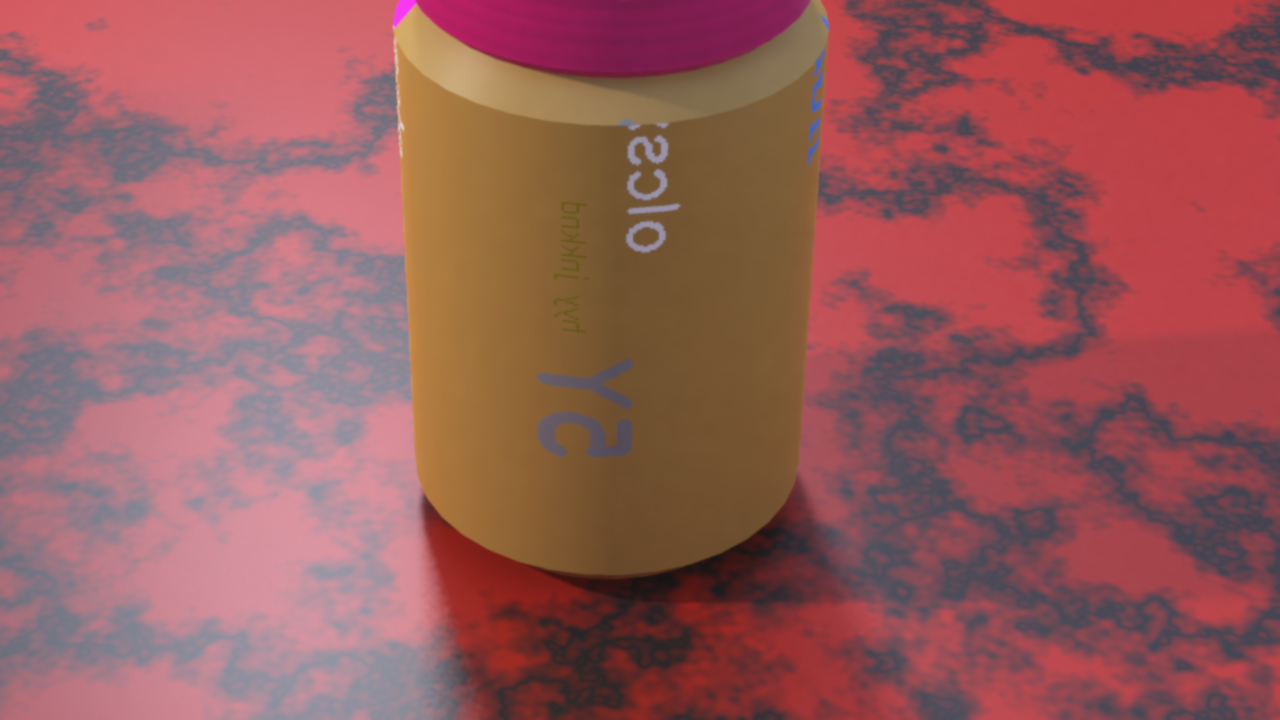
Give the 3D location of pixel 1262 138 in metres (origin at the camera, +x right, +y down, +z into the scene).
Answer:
(0.134, -0.048, 0.504)

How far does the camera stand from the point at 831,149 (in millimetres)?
497

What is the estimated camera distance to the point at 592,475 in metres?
0.362

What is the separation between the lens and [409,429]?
41.4cm

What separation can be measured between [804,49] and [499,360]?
6.5cm

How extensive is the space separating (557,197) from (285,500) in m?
0.093

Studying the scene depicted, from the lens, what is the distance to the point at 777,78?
0.336 m

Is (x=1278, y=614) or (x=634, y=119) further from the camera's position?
(x=1278, y=614)

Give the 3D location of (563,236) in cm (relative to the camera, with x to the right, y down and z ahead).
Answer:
(-1.1, -1.8, 33.8)

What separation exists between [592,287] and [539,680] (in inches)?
2.52

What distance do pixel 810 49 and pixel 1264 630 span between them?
0.395 ft

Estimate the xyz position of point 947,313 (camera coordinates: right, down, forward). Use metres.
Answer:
(0.059, -0.009, 0.447)

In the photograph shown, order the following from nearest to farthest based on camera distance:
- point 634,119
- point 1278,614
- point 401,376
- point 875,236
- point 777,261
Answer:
1. point 634,119
2. point 777,261
3. point 1278,614
4. point 401,376
5. point 875,236

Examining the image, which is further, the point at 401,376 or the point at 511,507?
the point at 401,376

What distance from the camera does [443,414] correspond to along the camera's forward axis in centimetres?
37.1

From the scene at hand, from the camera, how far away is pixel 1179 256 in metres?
0.465

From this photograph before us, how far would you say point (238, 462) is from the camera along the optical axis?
0.406 metres

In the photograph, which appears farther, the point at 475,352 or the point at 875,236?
the point at 875,236

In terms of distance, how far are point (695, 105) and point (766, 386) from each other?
0.056 m

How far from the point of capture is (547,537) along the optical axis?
371mm

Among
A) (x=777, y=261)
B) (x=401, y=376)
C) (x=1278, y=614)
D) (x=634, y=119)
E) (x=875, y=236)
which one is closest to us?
(x=634, y=119)

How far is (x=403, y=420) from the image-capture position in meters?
0.416

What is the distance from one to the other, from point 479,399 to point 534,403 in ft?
0.034
